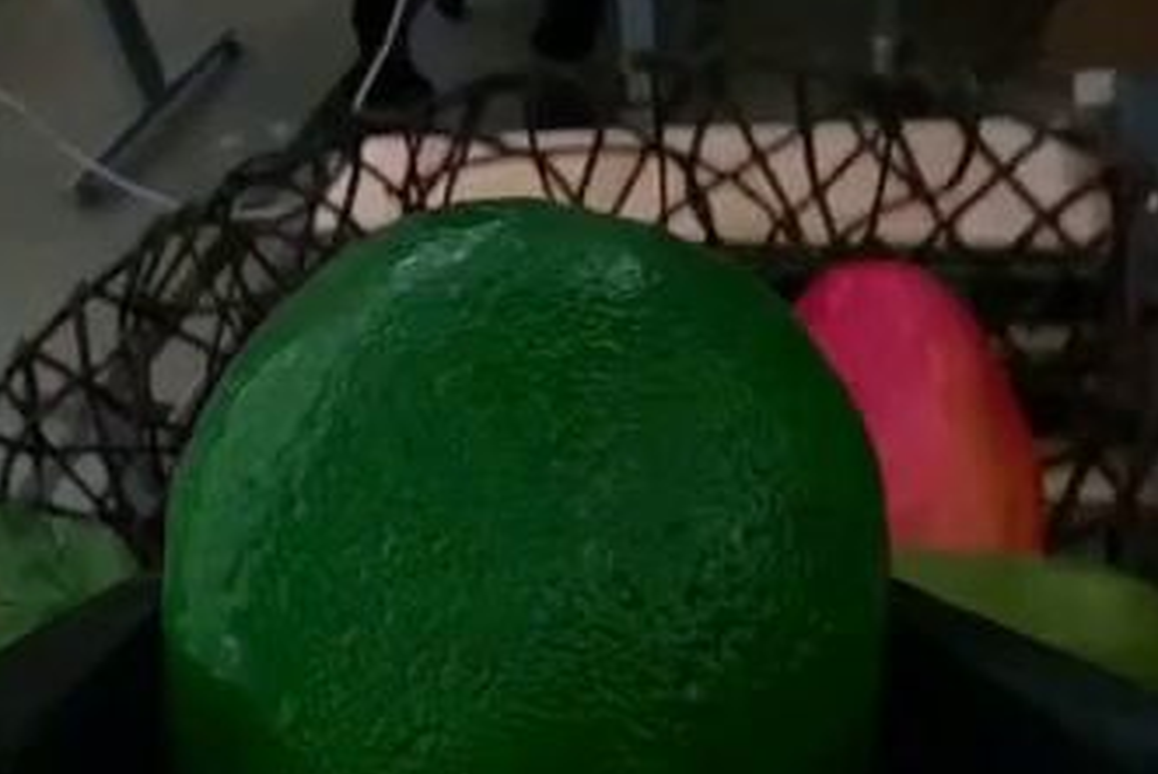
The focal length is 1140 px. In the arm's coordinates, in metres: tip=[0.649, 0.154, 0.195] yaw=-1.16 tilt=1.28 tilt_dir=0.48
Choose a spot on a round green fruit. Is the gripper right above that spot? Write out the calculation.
Round green fruit: at (519, 618)
Spot straight below the gripper: (528, 632)
Error right in the picture: about 0.002 m
Error up in the picture: about -0.020 m
Picture right, in the arm's axes = (cos(yaw), sin(yaw)) = (cos(-1.16), sin(-1.16)) = (0.399, -0.917)
Picture up, in the arm's axes = (-sin(yaw), cos(yaw)) = (0.917, 0.399)
Move = error right * picture right + error up * picture up = 0.002 * (0.399, -0.917) + (-0.020) * (0.917, 0.399) = (-0.018, -0.010) m
New position = tip + move = (0.649, 0.154) + (-0.018, -0.010) = (0.631, 0.144) m
Distance to move = sqrt((-0.018)^2 + (-0.010)^2) = 0.021 m
Lined up (within 0.02 m)? 0.021 >= 0.02, so no
